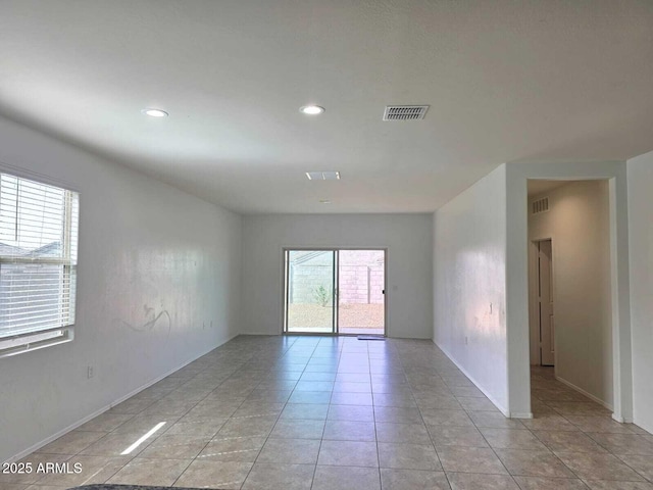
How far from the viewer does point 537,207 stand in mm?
5895

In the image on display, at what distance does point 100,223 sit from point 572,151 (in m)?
4.55

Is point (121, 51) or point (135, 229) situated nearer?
point (121, 51)

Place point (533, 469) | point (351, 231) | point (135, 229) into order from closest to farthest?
point (533, 469) → point (135, 229) → point (351, 231)

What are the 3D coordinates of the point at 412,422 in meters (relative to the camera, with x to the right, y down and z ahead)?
(0.82, 1.69, 3.74)

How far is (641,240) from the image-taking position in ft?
12.1

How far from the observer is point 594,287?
14.6 ft

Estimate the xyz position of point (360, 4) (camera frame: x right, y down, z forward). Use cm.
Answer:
(14, -97, 158)

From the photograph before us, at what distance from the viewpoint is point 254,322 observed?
28.3 ft

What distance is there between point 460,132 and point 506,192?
4.23ft

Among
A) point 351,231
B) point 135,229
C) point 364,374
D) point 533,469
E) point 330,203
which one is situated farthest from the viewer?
point 351,231

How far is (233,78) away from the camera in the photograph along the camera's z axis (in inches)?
86.5

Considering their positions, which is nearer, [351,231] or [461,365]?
[461,365]

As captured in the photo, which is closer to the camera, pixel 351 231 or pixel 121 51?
pixel 121 51

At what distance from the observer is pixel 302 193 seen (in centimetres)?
593

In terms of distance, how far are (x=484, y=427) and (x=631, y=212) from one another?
251 centimetres

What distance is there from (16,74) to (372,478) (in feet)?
10.9

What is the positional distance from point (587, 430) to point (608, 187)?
2382mm

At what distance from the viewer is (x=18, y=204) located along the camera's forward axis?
2996 mm

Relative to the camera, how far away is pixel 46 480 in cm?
266

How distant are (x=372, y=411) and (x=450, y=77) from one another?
3209mm

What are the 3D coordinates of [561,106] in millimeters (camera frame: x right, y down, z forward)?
(1524, -896, 2545)

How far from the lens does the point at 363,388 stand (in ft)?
15.7
